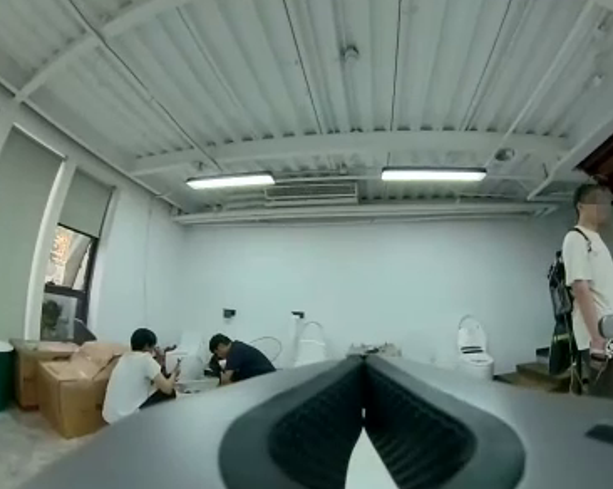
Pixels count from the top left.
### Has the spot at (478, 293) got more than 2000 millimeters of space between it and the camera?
yes

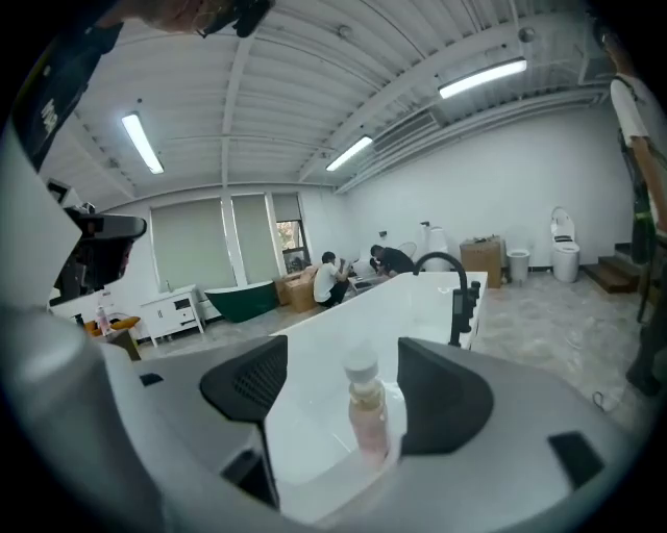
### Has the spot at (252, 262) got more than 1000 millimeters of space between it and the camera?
yes

